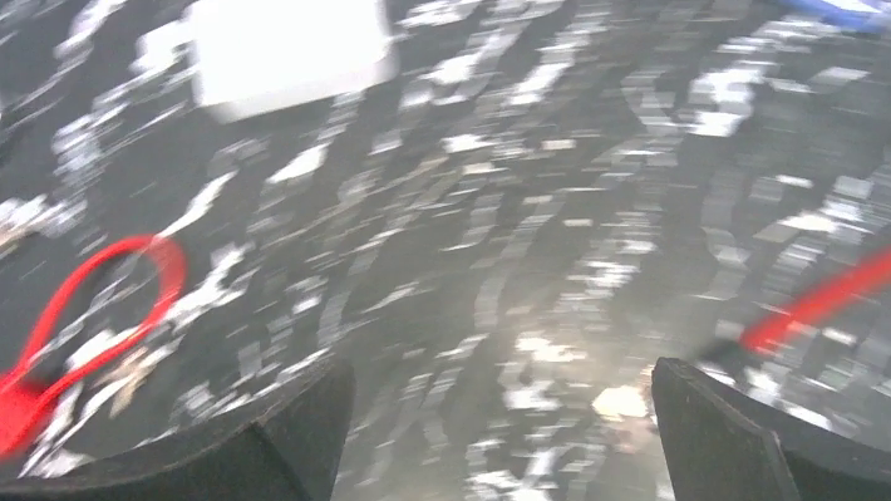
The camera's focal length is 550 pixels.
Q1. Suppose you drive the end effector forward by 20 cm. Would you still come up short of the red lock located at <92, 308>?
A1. Nope.

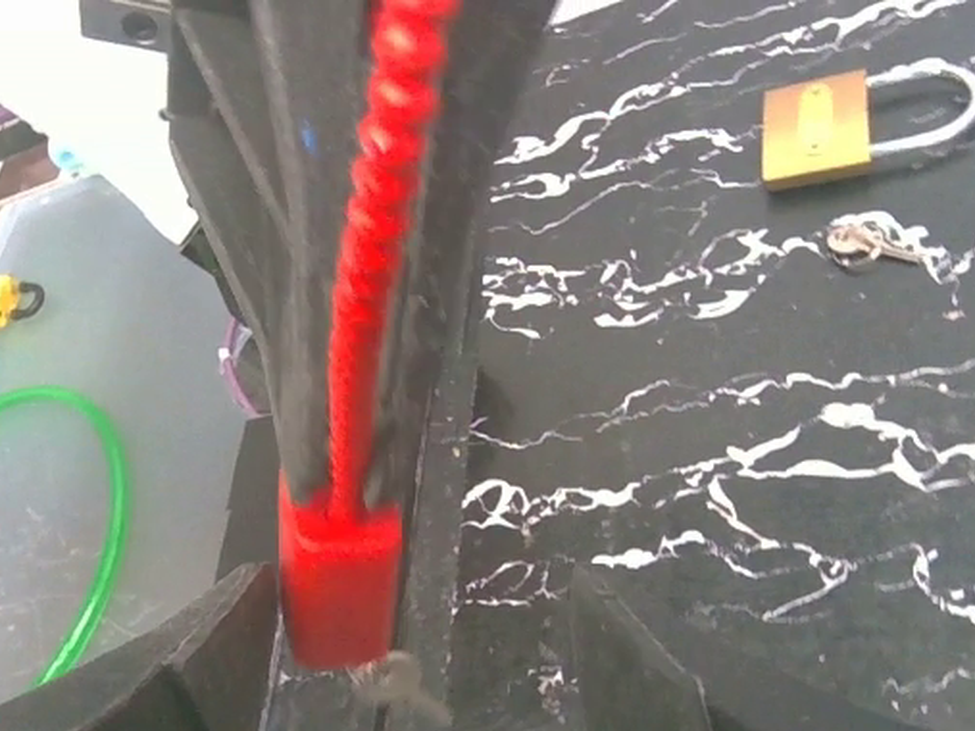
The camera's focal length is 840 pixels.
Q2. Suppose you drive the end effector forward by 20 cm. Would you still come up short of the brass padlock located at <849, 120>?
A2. Yep.

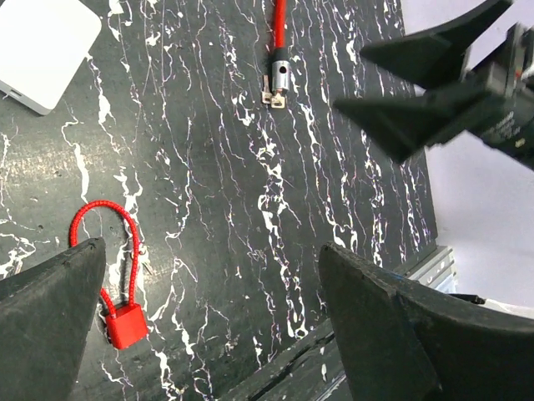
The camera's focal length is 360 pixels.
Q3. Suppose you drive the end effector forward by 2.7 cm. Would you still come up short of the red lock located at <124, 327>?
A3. Yep.

